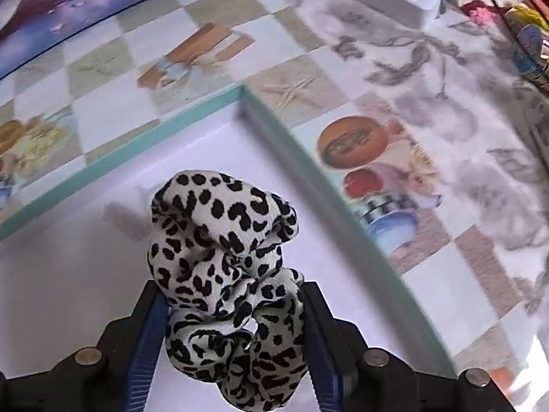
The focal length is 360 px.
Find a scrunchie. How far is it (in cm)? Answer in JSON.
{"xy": [218, 269], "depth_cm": 10.3}
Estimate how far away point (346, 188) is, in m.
0.215
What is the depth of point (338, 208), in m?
0.189
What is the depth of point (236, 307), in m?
0.108
